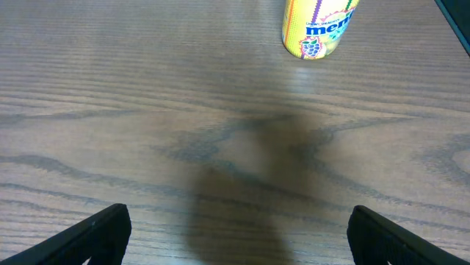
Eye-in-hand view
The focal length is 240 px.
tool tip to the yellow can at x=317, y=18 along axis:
5.3 in
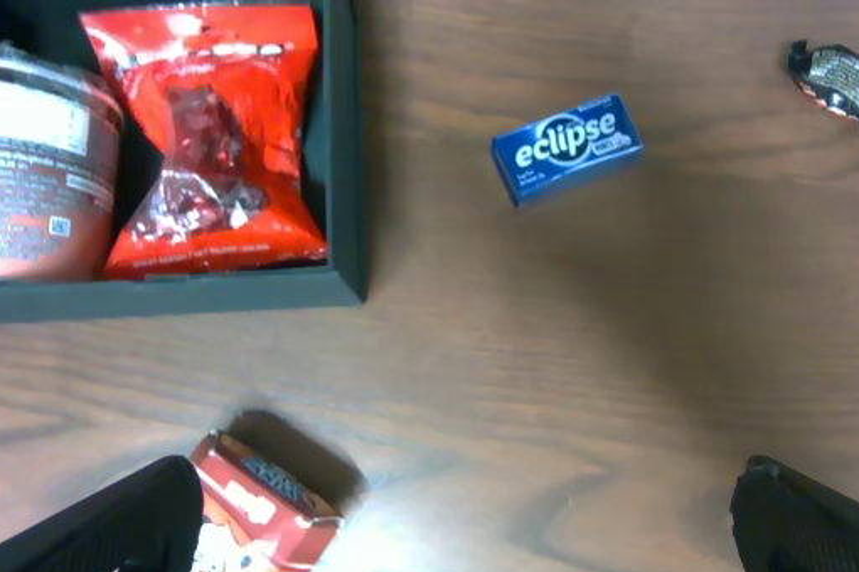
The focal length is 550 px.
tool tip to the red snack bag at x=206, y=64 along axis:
9.0 in
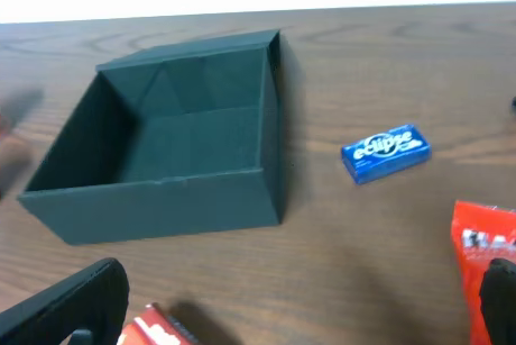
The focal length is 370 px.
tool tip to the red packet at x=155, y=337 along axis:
3.5 in
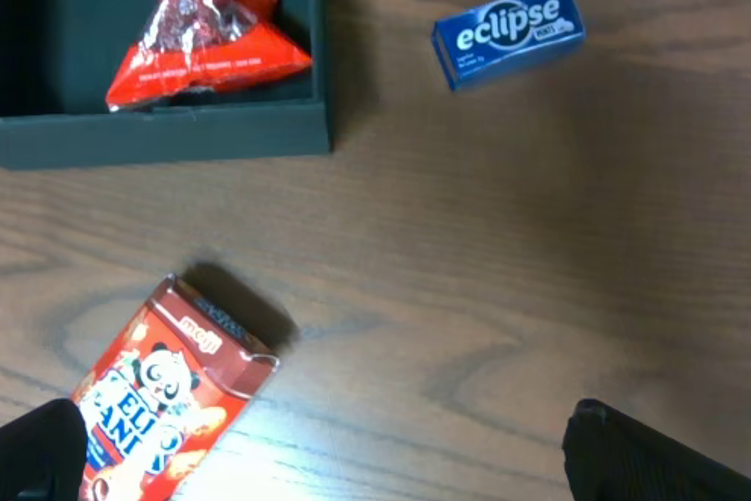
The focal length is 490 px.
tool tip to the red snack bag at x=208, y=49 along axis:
8.0 in
